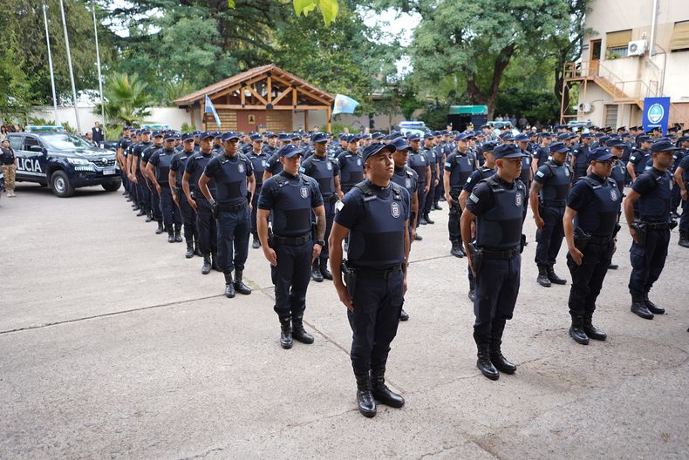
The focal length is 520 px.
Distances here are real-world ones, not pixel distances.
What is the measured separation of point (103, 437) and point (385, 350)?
2061 millimetres

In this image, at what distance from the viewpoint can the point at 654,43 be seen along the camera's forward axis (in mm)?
24984

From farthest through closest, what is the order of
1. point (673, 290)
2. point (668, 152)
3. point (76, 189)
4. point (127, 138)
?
point (76, 189)
point (127, 138)
point (673, 290)
point (668, 152)

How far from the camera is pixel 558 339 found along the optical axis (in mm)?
5227

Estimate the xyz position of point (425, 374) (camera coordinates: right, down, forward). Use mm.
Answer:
(693, 1240, 4484)

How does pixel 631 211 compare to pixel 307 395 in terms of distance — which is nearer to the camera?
pixel 307 395

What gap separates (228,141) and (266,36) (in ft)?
97.2

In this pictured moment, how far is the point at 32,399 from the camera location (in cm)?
411

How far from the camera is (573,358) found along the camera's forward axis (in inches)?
189

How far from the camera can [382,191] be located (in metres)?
3.73

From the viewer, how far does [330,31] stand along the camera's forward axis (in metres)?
31.2

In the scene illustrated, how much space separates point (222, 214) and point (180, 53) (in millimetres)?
24786

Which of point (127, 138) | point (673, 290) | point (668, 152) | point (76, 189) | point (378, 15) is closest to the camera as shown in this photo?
point (668, 152)

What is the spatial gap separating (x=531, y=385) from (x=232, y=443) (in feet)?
8.00

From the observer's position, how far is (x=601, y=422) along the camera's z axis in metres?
3.76

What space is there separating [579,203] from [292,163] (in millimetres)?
2791

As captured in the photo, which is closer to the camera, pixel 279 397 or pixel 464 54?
pixel 279 397

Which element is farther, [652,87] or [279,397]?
[652,87]

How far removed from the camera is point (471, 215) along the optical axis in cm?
440

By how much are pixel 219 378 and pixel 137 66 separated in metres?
31.5

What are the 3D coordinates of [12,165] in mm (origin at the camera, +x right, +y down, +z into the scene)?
(-9632, -1861, 15148)

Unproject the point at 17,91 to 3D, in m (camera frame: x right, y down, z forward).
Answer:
(-15.48, -6.58, 24.67)

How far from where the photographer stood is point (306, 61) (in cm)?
3103
